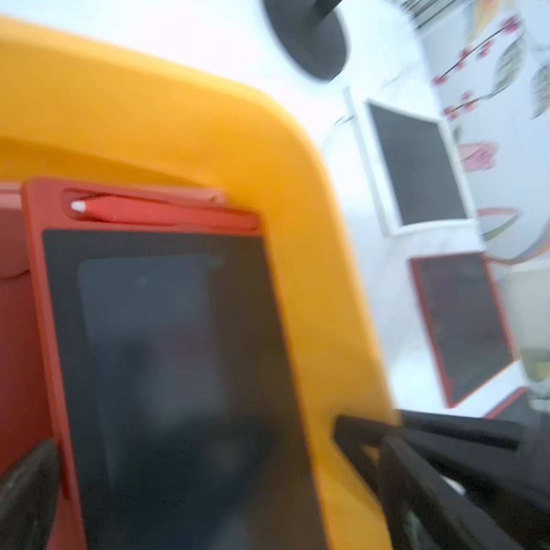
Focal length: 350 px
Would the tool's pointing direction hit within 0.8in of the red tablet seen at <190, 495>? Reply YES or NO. NO
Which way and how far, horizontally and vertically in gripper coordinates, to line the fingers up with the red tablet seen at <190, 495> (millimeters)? left: 12; down: 41
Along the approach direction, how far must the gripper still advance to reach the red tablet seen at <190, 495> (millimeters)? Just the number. 16
